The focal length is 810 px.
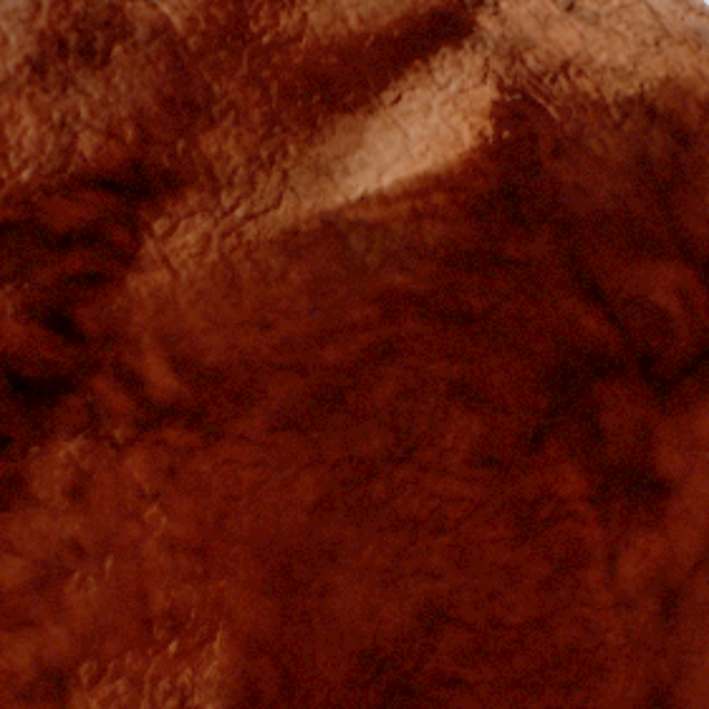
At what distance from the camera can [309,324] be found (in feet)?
11.4

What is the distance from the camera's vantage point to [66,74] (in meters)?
3.71

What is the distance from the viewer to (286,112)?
12.3 ft

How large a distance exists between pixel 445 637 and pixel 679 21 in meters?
3.62

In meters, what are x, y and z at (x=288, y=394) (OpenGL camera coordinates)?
(-0.27, -0.18, -3.41)

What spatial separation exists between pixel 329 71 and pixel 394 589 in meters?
2.38

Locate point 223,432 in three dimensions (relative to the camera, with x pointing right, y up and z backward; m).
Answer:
(-0.54, -0.34, -3.35)

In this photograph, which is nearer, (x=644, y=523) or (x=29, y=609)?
(x=29, y=609)

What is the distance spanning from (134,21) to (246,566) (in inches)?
97.8

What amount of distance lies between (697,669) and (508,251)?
2.09 meters

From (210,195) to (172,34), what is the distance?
0.81m

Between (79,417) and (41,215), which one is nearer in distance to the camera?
(79,417)

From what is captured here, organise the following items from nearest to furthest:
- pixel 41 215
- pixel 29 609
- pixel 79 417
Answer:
1. pixel 29 609
2. pixel 79 417
3. pixel 41 215

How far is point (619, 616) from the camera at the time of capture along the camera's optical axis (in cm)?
344

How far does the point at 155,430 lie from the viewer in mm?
3331

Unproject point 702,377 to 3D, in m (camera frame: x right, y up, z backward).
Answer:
(1.66, -0.12, -3.77)

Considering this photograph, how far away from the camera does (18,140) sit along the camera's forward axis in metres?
3.60

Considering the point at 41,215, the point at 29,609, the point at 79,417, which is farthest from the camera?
the point at 41,215

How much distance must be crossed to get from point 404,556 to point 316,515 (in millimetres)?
417

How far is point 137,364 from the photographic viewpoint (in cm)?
338

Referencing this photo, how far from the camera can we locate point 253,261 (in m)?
3.52

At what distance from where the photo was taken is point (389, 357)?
3.48 meters
